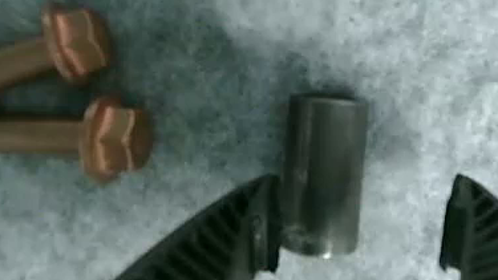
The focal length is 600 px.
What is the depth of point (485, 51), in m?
0.138
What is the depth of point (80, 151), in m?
0.125
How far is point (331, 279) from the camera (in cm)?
14.0
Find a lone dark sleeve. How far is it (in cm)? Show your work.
Location: (326, 174)
Edge pixels: (315, 257), (328, 94)
Size in pixels = √((328 − 315)² + (257 − 94)²) = 164 px
True size ≈ 3.4 cm
Distance = focal length × true size ÷ size in pixels = 600 × 3.4 ÷ 164 = 12.4 cm
